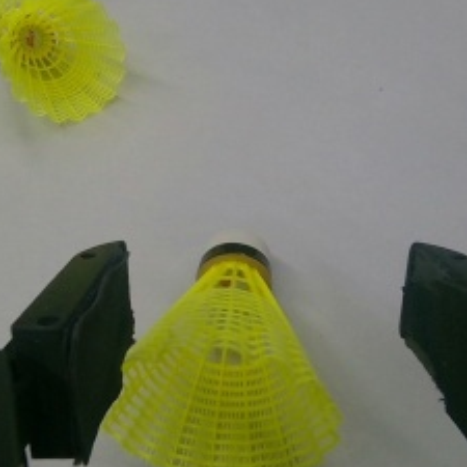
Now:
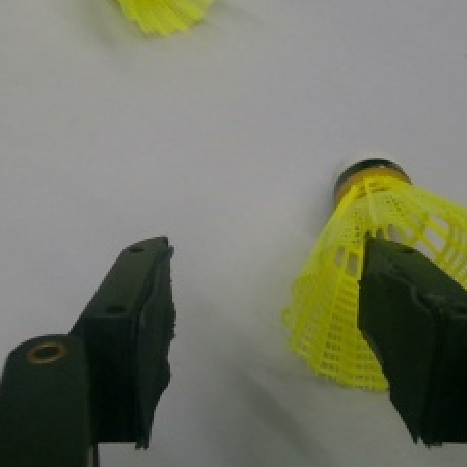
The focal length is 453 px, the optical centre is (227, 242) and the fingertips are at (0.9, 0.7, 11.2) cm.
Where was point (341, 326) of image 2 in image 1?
[198, 418]
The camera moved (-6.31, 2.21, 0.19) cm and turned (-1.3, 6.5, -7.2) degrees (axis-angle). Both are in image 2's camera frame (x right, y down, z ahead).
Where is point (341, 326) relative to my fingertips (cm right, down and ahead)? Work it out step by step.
Match in image 1: (198, 418)
Lens distortion: small
Without the rotation = (198, 418) rotated by (1.3, -6.5, 7.2) degrees = (125, 401)
Parallax in x = 125 − 341 = -216 px
Pixels from centre = 125 − 227 = -102 px
Depth = (focal length × move right − pixels from centre × move ahead) ÷ parallax = (453 × (-6.31) − (-102) × 0.19) ÷ (-216) = (-2858.43 − (-19.38)) ÷ (-216) = -2839.05 ÷ (-216) = 13.1 cm
Right of the camera = (x − centre x) × depth ÷ focal length = (341 − 227) × 13.1 ÷ 453 = 3.3 cm
Down from the camera = (y − centre y) × depth ÷ focal length = (326 − 242) × 13.1 ÷ 453 = 2.4 cm
Offset = (right, down, depth) − fingertips = (3.3, 2.4, 13.1) − (0.9, 0.7, 11.2) = (2.4, 1.7, 1.9) cm
Would the fingertips close on that exact spot? no
